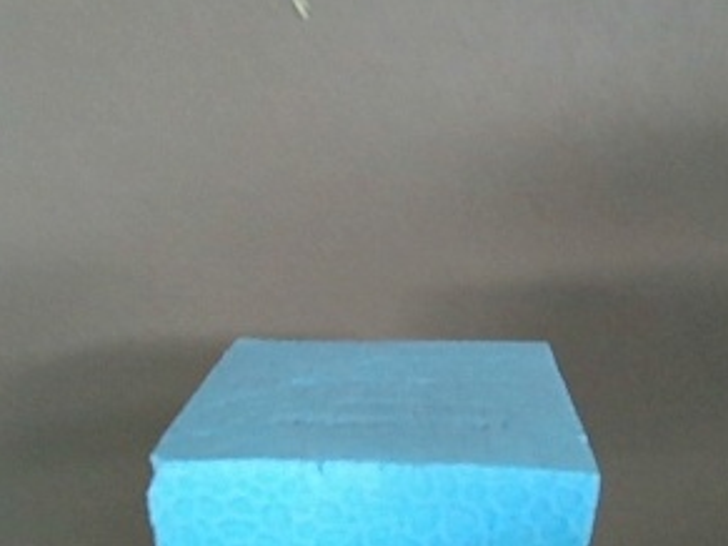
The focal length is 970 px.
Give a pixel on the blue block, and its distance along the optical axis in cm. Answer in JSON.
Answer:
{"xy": [376, 499], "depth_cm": 12.8}

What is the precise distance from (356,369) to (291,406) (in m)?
0.02

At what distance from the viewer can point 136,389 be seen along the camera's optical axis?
0.28 meters

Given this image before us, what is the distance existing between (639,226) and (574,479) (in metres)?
0.18

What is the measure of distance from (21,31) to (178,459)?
0.588 feet

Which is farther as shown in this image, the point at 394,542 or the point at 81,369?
the point at 81,369

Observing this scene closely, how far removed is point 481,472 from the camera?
12.6cm

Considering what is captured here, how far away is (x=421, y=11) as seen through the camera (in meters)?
0.28

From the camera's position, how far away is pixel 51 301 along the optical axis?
10.93 inches

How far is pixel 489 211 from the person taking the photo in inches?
11.38

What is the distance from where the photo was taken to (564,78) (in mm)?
287

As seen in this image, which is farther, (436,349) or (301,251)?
(301,251)

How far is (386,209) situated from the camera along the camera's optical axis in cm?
28.5

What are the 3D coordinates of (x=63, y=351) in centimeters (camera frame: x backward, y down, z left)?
(-28.0, 2.2, 8.4)

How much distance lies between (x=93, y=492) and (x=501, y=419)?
17.7 centimetres

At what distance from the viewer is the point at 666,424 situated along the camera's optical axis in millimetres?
304

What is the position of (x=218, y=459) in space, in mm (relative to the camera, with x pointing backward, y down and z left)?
(-128, 24, 19)

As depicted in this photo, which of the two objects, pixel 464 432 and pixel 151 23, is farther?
pixel 151 23
